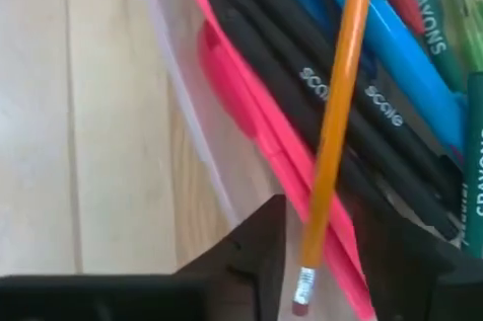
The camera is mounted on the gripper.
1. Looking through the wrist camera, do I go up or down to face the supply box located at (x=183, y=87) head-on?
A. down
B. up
B.
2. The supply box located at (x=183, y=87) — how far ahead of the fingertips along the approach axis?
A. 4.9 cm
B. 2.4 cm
A.
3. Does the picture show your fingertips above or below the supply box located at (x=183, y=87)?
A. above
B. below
B.
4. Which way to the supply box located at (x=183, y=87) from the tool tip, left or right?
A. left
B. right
A.
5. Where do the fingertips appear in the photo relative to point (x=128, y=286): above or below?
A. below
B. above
B.
